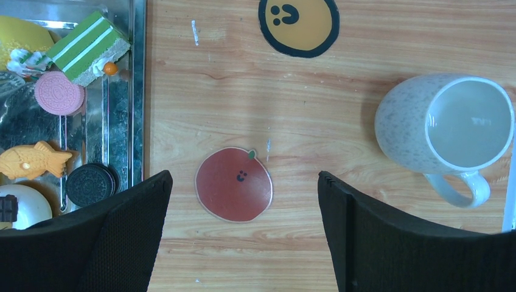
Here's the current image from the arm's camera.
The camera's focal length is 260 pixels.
Q: To move the pink cookie toward the frame edge it is already nearest, should the wrist yaw right or left?
A. left
B. right
A: B. right
Q: As a diptych made by cutting this image in two, which panel shows the pink cookie, right or left?
A. left
B. right
A: A. left
